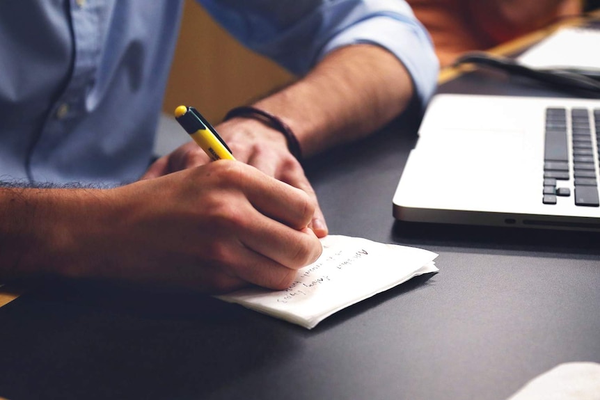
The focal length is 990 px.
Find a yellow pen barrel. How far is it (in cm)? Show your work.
Location: (211, 145)
Edges: (194, 132), (234, 159)
Size in pixels = sqrt((234 - 194)**2 + (159 - 132)**2) = 48 px
True size ~ 3.2 cm
Distance = focal length * true size / size in pixels = 990 * 3.2 / 48 = 66.0 cm
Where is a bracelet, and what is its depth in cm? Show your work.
Location: (269, 123)
Edges: (236, 107), (301, 151)
Size in pixels = sqrt((301 - 236)**2 + (151 - 107)**2) = 78 px
True size ~ 6.6 cm
Distance = focal length * true size / size in pixels = 990 * 6.6 / 78 = 83.8 cm
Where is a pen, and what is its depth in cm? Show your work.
Location: (202, 133)
Edges: (177, 107), (227, 159)
Size in pixels = sqrt((227 - 177)**2 + (159 - 107)**2) = 72 px
True size ~ 4.7 cm
Distance = focal length * true size / size in pixels = 990 * 4.7 / 72 = 64.6 cm
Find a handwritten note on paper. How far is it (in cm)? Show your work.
Location: (337, 279)
Edges: (218, 298), (436, 254)
Size in pixels = sqrt((436 - 218)**2 + (298 - 254)**2) = 222 px
True size ~ 14.2 cm
Distance = focal length * true size / size in pixels = 990 * 14.2 / 222 = 63.3 cm
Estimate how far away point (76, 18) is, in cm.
88.0
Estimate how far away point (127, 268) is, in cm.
62.8
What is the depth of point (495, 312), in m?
0.607
